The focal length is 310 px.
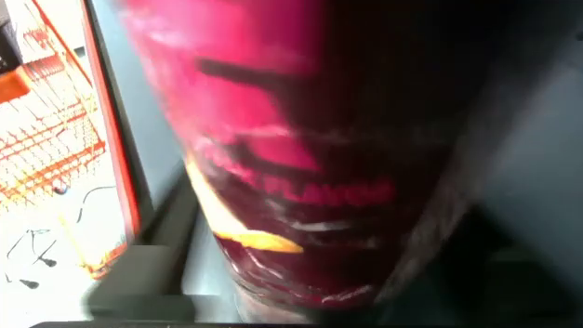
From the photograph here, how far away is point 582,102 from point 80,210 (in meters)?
1.572

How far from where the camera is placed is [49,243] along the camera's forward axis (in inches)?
46.73

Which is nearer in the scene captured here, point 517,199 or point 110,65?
point 517,199

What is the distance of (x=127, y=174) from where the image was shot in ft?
0.616

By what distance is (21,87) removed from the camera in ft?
1.771

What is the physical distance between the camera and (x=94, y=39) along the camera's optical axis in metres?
0.301

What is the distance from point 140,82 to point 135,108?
3.4 centimetres

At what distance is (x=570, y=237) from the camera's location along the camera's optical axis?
150mm

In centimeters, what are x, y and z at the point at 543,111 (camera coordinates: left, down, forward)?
(-16.7, -3.5, 20.1)

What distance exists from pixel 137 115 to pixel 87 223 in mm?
1340

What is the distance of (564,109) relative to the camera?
200 millimetres

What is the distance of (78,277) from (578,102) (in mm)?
1496

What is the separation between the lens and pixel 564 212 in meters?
0.158

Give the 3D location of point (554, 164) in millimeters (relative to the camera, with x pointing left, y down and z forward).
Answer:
(-153, 1, 177)

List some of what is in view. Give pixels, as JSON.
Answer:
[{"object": "orange wire cart", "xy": [45, 136]}]

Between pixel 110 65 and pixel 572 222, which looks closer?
pixel 572 222

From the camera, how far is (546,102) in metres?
0.206
